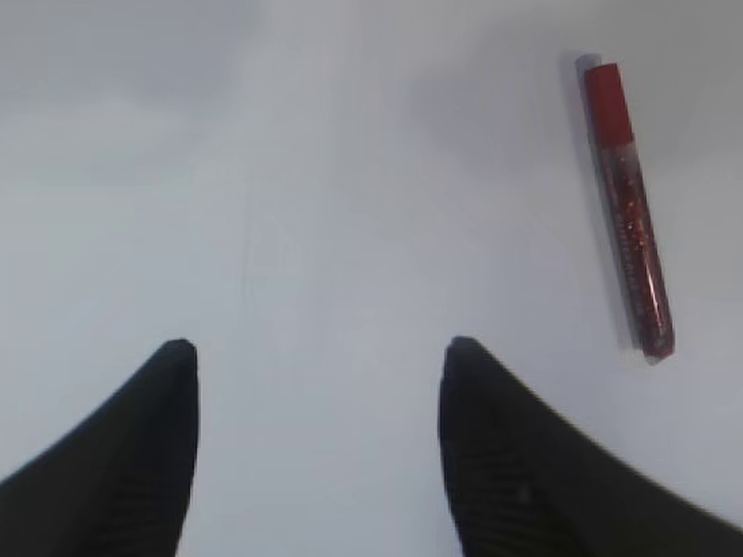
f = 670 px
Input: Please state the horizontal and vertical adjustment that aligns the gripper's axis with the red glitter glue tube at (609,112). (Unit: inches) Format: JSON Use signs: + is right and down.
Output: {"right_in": 4.6, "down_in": -0.5}
